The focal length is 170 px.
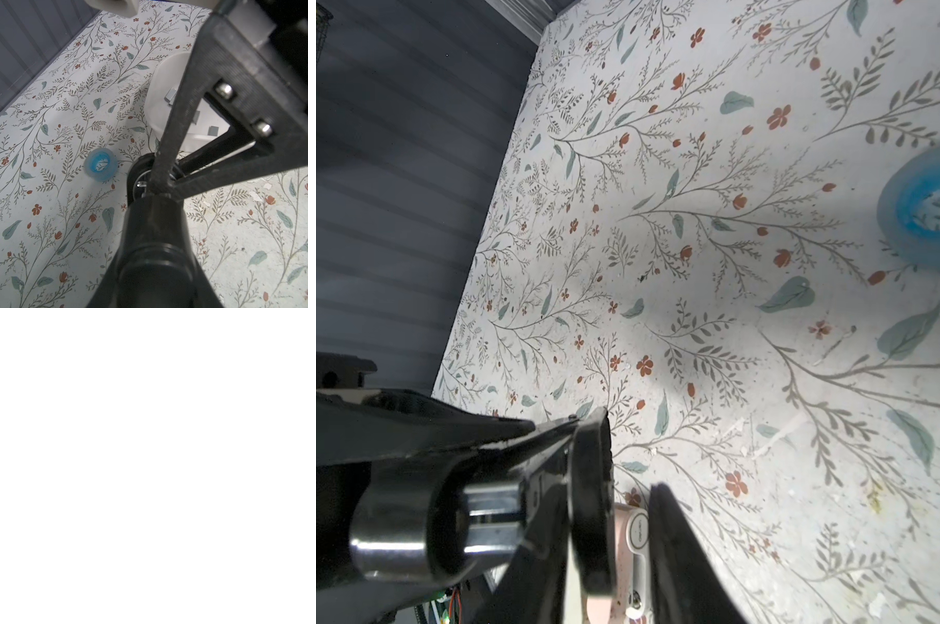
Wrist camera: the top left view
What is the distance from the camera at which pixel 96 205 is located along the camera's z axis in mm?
272

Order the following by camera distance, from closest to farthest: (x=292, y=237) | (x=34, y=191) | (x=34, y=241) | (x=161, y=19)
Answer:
1. (x=292, y=237)
2. (x=34, y=241)
3. (x=34, y=191)
4. (x=161, y=19)

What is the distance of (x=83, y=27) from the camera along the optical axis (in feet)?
1.766

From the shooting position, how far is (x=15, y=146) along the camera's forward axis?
1.143 ft

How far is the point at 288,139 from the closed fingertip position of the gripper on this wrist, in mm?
82

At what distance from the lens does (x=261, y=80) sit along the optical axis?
60 mm

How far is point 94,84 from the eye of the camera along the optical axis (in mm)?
397

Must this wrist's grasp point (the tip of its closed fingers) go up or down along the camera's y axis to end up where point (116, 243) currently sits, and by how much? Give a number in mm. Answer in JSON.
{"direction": "down", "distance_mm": 67}

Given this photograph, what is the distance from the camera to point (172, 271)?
52 mm

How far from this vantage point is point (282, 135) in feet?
0.219

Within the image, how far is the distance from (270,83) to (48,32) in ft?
1.964

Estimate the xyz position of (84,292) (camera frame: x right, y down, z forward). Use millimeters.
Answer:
(-89, 168, 223)

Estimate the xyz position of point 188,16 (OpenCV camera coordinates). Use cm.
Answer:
(9.4, -34.6, 46.4)

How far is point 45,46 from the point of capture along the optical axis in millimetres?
476

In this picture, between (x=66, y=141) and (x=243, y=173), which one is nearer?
(x=243, y=173)

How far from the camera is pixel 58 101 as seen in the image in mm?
390

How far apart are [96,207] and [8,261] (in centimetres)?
14.4

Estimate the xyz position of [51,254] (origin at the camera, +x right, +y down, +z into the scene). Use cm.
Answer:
(-14.8, 13.6, 24.9)

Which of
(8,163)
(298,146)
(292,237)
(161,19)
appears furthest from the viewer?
(161,19)

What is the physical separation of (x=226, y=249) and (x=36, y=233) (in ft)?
0.912

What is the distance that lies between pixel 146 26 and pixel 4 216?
51.7 centimetres

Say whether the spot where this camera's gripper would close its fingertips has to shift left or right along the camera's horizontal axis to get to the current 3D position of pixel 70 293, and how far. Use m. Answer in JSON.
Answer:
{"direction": "left", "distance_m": 0.108}

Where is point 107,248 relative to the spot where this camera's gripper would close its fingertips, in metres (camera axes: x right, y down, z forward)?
(-0.064, 0.073, 0.148)

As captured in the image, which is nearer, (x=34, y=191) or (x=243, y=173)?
(x=243, y=173)

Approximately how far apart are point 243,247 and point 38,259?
28.4cm

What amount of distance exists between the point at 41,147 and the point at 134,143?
188 mm
